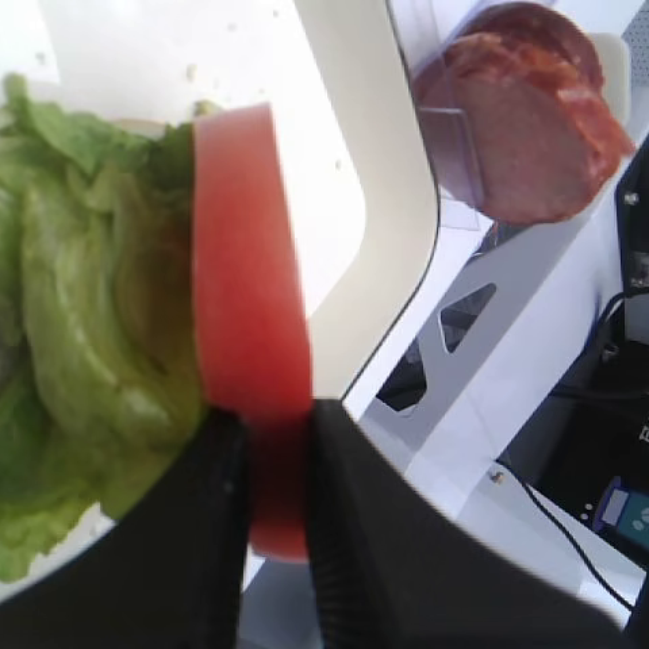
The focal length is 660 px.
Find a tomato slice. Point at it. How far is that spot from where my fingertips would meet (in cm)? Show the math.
Where the fingertips would meet: pixel (280, 445), depth: about 12.1 cm
Tomato slice: pixel (250, 321), depth: about 9.9 cm
Ahead = object depth - fingertip depth = 9.9 - 12.1 = -2.2 cm
Right of the fingertips: about -0.5 cm
Down from the fingertips: about -2.4 cm
Straight-line distance = sqrt(ahead^2 + right^2 + down^2) = sqrt((-2.2)^2 + (-0.5)^2 + (-2.4)^2) = 3.3 cm
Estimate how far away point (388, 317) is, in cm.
22.5
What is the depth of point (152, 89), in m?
0.16
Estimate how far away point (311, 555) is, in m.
0.11
